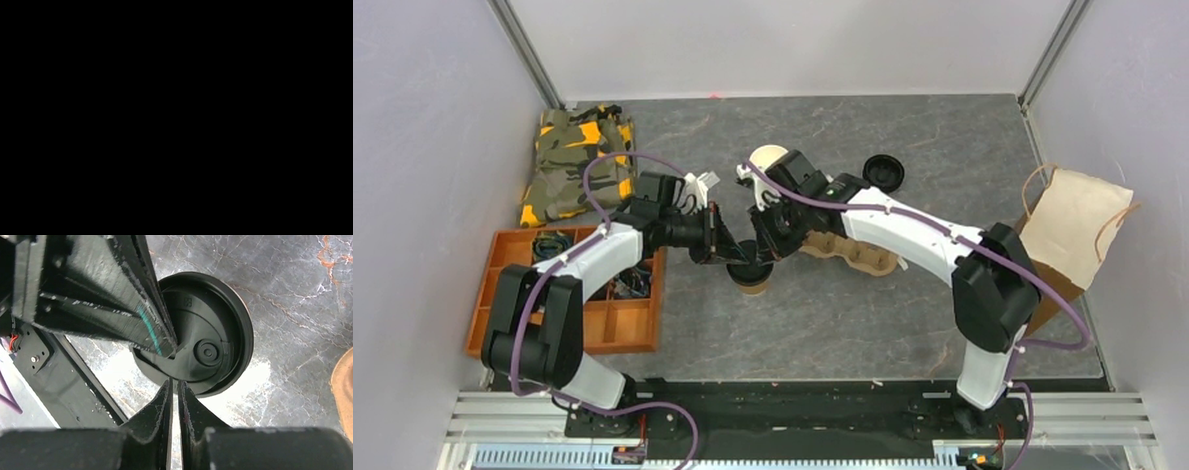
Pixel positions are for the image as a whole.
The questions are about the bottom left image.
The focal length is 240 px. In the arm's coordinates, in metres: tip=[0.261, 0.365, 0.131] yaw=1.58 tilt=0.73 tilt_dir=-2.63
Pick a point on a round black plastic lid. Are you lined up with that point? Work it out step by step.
Round black plastic lid: at (212, 324)
Spot straight below the gripper: (175, 385)
Error right in the picture ≈ 0.021 m
Error up in the picture ≈ 0.039 m
Picture right, in the arm's axes = (cos(yaw), sin(yaw)) = (cos(1.58), sin(1.58)) = (-0.009, 1.000)
Picture up, in the arm's axes = (-sin(yaw), cos(yaw)) = (-1.000, -0.009)
Move = error right × picture right + error up × picture up = 0.021 × (-0.009, 1.000) + 0.039 × (-1.000, -0.009) = (-0.039, 0.021) m
Target = tip + move = (0.261, 0.365) + (-0.039, 0.021) = (0.222, 0.386) m
Length of the move = √((-0.039)² + 0.021²) = 0.044 m
Lined up (within 0.02 m)? 0.044 ≥ 0.02, so no
